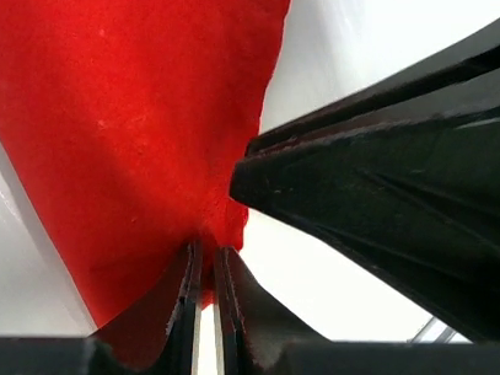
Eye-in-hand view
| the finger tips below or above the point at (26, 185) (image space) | Below |
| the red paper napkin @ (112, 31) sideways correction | Left by 25 millimeters |
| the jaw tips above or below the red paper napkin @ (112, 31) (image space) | Below |
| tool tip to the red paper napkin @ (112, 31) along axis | 39 millimeters |
